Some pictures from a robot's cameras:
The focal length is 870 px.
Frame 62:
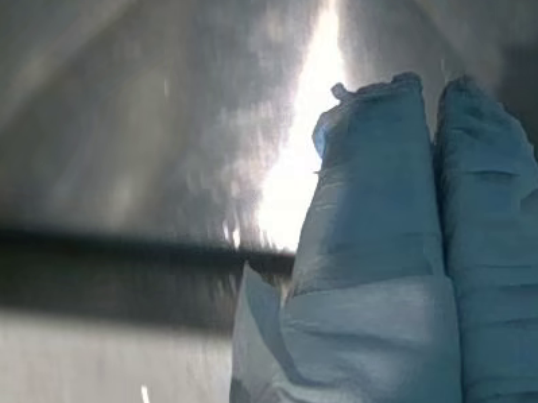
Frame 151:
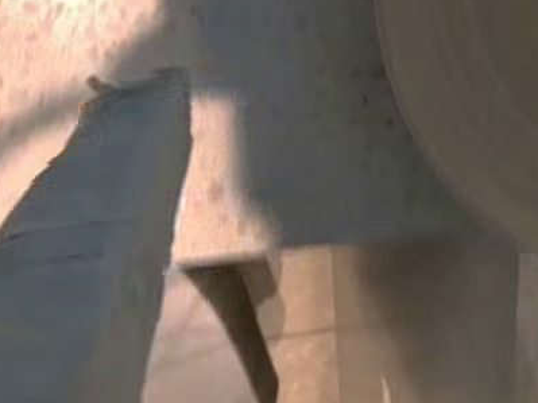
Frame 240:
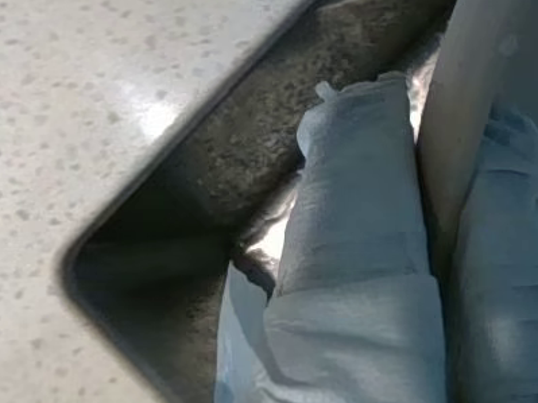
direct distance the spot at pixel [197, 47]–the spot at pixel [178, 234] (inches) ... 5
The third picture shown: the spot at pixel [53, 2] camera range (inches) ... 13
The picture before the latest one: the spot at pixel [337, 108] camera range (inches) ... 10
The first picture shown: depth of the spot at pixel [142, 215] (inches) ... 22
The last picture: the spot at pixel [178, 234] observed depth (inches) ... 16
